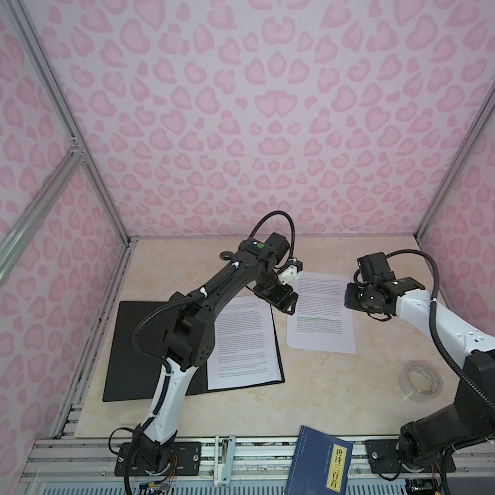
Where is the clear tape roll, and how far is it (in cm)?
(414, 385), 82.5 cm
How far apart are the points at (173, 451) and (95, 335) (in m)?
0.467
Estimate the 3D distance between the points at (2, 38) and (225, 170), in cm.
60.8
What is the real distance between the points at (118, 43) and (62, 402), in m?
0.973
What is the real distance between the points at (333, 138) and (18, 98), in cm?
83.3
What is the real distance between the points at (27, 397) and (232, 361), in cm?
51.1
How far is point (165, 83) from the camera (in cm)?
83.9
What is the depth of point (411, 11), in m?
0.735
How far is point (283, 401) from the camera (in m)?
0.838
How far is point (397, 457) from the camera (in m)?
0.748
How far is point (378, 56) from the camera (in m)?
0.804
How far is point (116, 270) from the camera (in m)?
1.177
